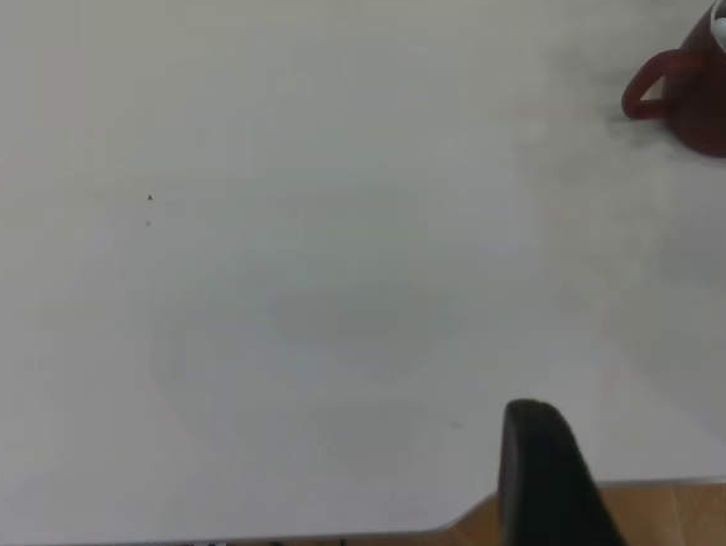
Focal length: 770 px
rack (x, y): Rack not found
the counter near (260, 283) distance from lens: 511 mm
the spot at (62, 437) range from camera: 469 mm
cup pixel: (701, 86)
the spot at (301, 235) camera depth: 526 mm
